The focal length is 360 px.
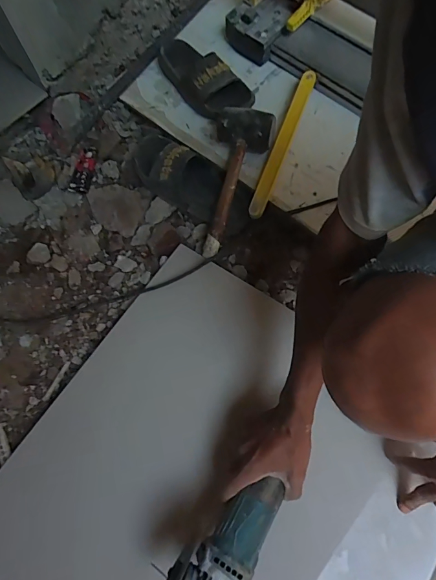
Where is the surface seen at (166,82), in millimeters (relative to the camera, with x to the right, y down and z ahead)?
(-117, -472, 823)

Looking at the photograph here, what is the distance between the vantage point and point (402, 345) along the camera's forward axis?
0.736 ft

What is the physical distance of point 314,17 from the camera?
74.8cm

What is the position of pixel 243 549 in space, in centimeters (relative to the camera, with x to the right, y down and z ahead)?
(3.1, 31.3, 43.7)

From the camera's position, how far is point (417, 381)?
0.720ft

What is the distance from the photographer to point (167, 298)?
2.207 ft

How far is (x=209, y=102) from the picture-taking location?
2.453 feet

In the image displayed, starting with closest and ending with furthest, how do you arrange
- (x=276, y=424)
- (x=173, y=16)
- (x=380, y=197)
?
(x=380, y=197), (x=276, y=424), (x=173, y=16)

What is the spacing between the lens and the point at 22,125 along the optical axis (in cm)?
78.1

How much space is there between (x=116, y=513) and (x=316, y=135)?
80.8 cm

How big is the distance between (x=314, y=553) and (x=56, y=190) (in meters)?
0.790

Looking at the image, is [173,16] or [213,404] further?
[173,16]

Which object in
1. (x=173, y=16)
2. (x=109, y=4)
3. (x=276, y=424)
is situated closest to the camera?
(x=276, y=424)

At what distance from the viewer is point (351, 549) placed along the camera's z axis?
51.1 cm

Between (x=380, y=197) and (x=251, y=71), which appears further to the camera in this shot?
(x=251, y=71)

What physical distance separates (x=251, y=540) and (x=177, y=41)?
979 millimetres

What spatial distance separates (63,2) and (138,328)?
62.3 cm

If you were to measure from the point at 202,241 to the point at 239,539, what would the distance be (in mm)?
489

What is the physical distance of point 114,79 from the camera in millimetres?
855

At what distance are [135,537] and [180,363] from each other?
0.980 ft

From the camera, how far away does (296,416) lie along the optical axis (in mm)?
445

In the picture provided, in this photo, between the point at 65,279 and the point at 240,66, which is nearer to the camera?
the point at 65,279

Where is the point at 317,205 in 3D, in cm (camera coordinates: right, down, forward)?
(18.7, -15.9, 68.2)
